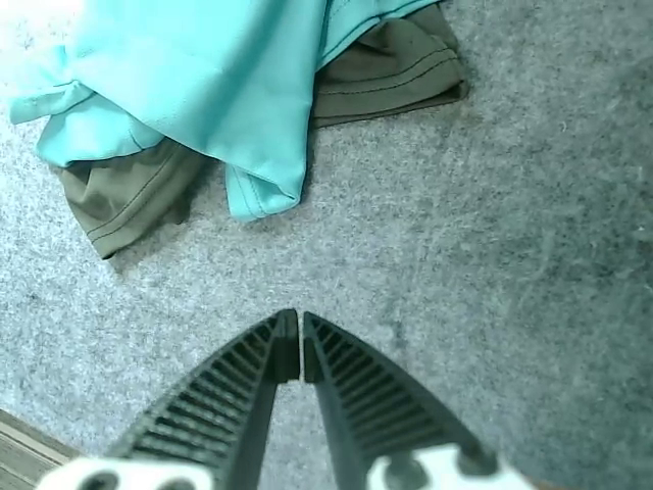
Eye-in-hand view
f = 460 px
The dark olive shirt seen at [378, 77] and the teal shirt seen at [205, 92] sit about 3.4 inches from each other.
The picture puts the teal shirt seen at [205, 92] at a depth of 8.6 inches.
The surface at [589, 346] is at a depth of 8.5 inches.
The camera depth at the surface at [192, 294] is 10.5 inches.
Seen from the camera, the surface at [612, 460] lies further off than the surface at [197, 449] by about 5.1 inches.
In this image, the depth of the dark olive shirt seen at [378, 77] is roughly 9.1 inches.
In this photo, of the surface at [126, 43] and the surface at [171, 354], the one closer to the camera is the surface at [126, 43].
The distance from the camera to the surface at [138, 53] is 8.7 inches.
